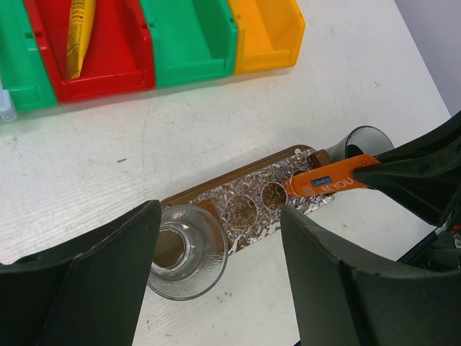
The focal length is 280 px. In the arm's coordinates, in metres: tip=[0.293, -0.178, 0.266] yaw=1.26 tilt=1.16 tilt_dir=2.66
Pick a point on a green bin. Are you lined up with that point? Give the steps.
Green bin: at (21, 101)
Where the gripper would land if lowered vertically: (172, 226)
Offset right in the picture ≈ -0.168 m
Offset up in the picture ≈ 0.136 m
Picture right, in the arm's axes = (cos(yaw), sin(yaw)) = (cos(1.26), sin(1.26)) = (0.306, 0.952)
Picture up, in the arm's axes = (-sin(yaw), cos(yaw)) = (-0.952, 0.306)
Move = offset right × picture right + offset up × picture up = -0.168 × (0.306, 0.952) + 0.136 × (-0.952, 0.306) = (-0.181, -0.118) m
Goal = tip + move = (0.293, -0.178) + (-0.181, -0.118) = (0.112, -0.296) m
Length of the move = √((-0.181)² + (-0.118)²) = 0.216 m
Lined up (within 0.02 m)? 0.216 ≥ 0.02, so no
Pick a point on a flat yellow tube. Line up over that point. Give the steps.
Flat yellow tube: at (79, 32)
Where the gripper would land if lowered vertically: (172, 226)
Offset right in the picture ≈ -0.120 m
Offset up in the picture ≈ 0.238 m
Picture right, in the arm's axes = (cos(yaw), sin(yaw)) = (cos(1.26), sin(1.26)) = (0.306, 0.952)
Picture up, in the arm's axes = (-sin(yaw), cos(yaw)) = (-0.952, 0.306)
Move = offset right × picture right + offset up × picture up = -0.120 × (0.306, 0.952) + 0.238 × (-0.952, 0.306) = (-0.263, -0.041) m
Goal = tip + move = (0.293, -0.178) + (-0.263, -0.041) = (0.030, -0.219) m
Length of the move = √((-0.263)² + (-0.041)²) = 0.266 m
Lined up before moving (within 0.02 m)? 0.266 ≥ 0.02, so no
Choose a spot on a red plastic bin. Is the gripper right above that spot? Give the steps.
Red plastic bin: at (108, 79)
Where the gripper would land if lowered vertically: (172, 226)
Offset right in the picture ≈ -0.080 m
Offset up in the picture ≈ 0.178 m
Picture right, in the arm's axes = (cos(yaw), sin(yaw)) = (cos(1.26), sin(1.26)) = (0.306, 0.952)
Picture up, in the arm's axes = (-sin(yaw), cos(yaw)) = (-0.952, 0.306)
Move = offset right × picture right + offset up × picture up = -0.080 × (0.306, 0.952) + 0.178 × (-0.952, 0.306) = (-0.194, -0.022) m
Goal = tip + move = (0.293, -0.178) + (-0.194, -0.022) = (0.099, -0.200) m
Length of the move = √((-0.194)² + (-0.022)²) = 0.195 m
Lined up (within 0.02 m)? 0.195 ≥ 0.02, so no
